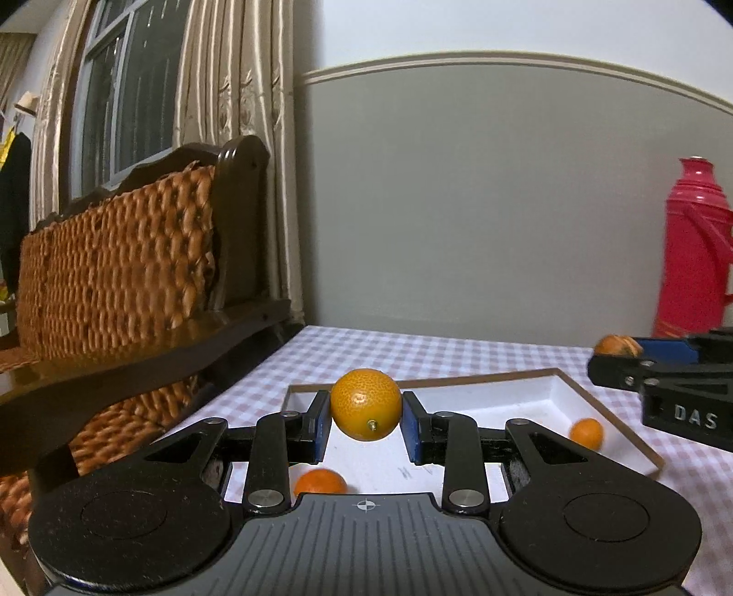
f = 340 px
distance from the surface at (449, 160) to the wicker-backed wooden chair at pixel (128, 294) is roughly seventy-two centimetres
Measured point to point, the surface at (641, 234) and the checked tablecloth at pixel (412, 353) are fifty centimetres apart.
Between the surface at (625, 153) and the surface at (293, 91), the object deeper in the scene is the surface at (293, 91).
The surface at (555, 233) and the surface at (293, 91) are sixty-two centimetres apart.
